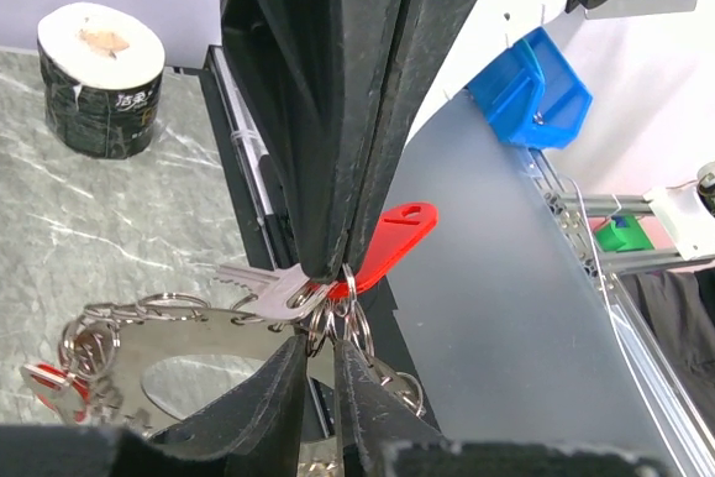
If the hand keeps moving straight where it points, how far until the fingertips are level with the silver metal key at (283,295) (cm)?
About 1.4 cm.
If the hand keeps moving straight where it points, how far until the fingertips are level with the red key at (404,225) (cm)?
About 2.7 cm.
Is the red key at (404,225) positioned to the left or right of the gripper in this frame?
Right.
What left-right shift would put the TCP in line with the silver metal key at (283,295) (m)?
0.011 m to the left.
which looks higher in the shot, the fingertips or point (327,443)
The fingertips.
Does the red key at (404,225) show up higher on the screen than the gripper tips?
Yes.
